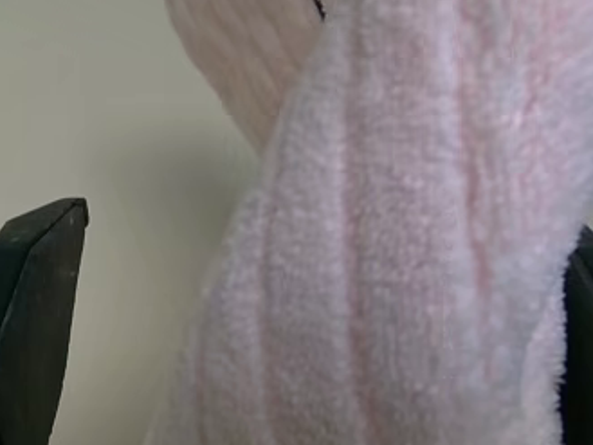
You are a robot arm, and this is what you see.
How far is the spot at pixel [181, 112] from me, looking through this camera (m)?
0.407m
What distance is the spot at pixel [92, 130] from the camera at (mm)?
379mm
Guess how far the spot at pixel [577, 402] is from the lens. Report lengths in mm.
93mm
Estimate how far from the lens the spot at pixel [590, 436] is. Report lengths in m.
0.090m
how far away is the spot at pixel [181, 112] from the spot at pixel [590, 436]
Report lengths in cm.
34.5cm
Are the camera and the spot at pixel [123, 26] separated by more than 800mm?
nope
